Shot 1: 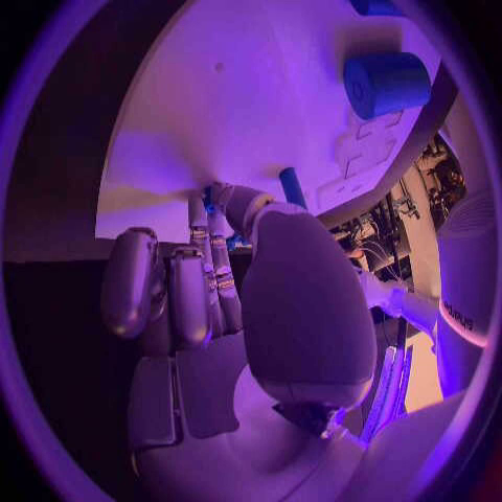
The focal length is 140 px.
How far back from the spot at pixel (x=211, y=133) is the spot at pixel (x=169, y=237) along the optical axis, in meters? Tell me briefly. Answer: Something like 0.108 m.
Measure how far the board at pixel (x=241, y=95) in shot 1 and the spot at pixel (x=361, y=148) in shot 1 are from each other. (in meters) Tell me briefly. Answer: Looks like 0.124 m.
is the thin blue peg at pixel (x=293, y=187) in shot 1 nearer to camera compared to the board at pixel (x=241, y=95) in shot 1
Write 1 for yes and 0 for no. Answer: 0
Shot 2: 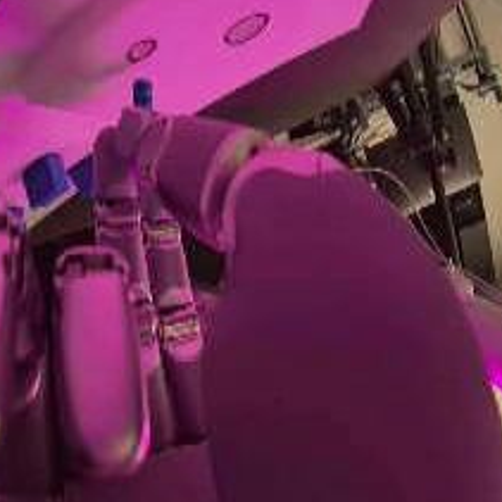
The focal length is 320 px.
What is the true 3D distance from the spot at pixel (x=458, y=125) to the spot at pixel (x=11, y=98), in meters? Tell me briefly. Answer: Roughly 1.589 m.
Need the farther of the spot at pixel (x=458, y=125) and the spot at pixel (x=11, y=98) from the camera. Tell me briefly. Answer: The spot at pixel (x=458, y=125) is further away.
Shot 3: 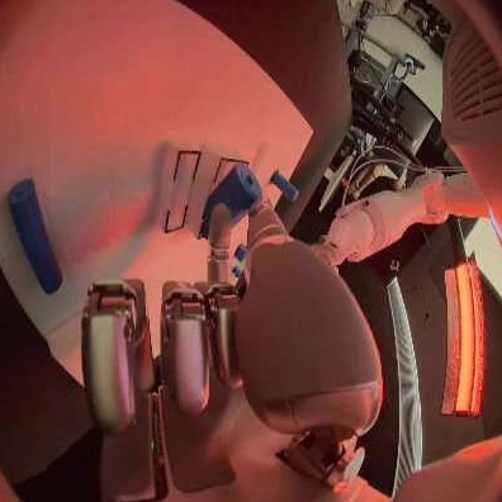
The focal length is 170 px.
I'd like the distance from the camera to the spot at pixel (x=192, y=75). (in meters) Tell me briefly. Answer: Close to 0.080 m.
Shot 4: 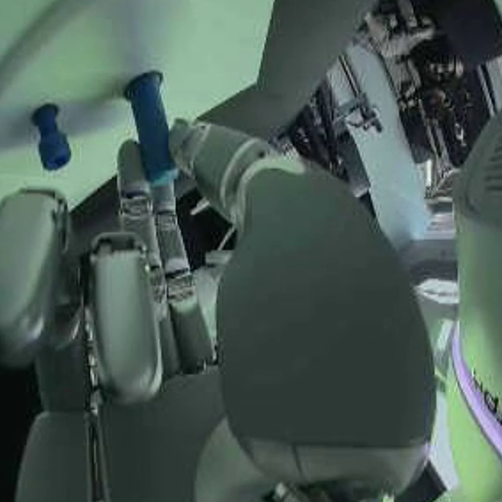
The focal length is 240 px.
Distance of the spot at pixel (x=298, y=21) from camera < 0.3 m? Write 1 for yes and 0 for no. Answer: 1
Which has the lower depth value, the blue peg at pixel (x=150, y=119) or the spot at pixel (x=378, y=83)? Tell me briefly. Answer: The blue peg at pixel (x=150, y=119) is closest.
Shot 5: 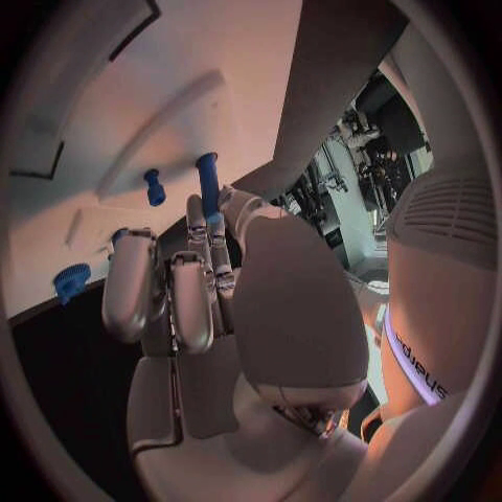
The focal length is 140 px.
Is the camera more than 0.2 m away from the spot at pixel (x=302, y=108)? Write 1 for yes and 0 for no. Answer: 0
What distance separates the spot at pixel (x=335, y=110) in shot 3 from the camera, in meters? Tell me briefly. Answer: It's 0.322 m away.
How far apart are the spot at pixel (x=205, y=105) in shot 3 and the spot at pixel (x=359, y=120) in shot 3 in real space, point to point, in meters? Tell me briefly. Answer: Straight line: 0.686 m.
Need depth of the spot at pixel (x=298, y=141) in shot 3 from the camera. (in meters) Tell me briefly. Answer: Estimated at 0.261 m.
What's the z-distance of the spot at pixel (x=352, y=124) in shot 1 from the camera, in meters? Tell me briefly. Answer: 0.086 m.
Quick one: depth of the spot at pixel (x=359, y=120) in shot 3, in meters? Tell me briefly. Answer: Roughly 0.513 m.
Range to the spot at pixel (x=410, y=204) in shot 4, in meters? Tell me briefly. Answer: Estimated at 2.492 m.
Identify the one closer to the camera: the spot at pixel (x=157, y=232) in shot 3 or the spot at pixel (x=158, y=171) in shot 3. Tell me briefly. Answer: The spot at pixel (x=158, y=171) in shot 3 is closer.
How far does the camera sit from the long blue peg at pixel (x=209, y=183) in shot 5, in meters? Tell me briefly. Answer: The depth is 0.111 m.
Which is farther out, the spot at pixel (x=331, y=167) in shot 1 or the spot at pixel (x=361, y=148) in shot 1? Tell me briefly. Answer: Probably the spot at pixel (x=331, y=167) in shot 1.
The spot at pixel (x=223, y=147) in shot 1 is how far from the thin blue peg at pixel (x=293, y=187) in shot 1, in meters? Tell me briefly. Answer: ~0.066 m
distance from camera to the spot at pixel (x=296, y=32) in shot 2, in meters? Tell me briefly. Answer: It's about 0.172 m away.
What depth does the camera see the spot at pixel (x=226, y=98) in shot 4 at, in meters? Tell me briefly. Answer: I'd estimate 0.197 m.
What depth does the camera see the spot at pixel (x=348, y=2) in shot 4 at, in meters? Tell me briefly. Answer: About 0.137 m.
